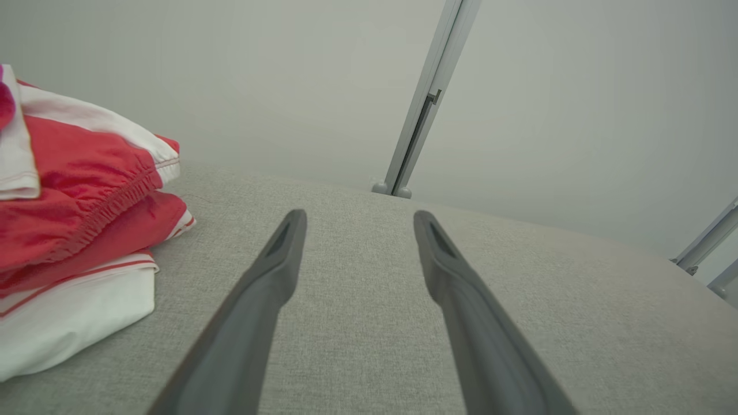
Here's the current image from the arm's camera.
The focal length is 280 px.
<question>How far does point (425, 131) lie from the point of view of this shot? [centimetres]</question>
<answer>68.7 cm or so.</answer>
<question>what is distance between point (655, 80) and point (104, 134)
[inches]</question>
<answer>39.6 in</answer>
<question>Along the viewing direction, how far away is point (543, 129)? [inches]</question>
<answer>It's about 27.4 in away.</answer>
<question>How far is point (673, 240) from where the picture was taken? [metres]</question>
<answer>0.917 m.</answer>
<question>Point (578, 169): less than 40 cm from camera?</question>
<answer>No</answer>
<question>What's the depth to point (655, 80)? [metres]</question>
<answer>I'd estimate 0.639 m.</answer>
